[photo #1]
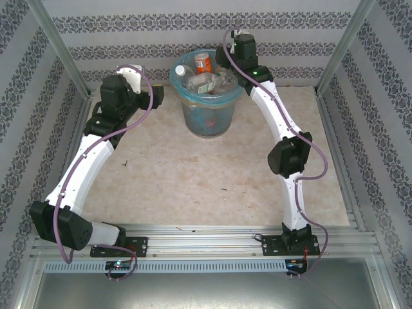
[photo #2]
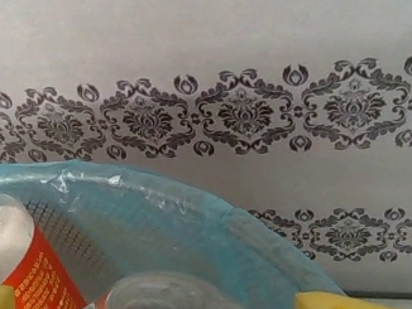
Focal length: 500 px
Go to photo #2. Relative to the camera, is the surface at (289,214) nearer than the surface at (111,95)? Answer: No
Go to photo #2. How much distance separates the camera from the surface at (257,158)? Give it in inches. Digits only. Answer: 13
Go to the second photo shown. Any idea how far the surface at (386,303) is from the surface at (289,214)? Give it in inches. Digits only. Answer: 5
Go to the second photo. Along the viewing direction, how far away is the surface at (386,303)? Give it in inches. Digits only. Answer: 17
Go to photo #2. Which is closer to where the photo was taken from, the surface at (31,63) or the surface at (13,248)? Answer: surface at (13,248)
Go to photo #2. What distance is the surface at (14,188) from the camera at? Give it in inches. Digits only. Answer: 7
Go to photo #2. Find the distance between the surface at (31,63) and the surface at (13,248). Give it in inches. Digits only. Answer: 5
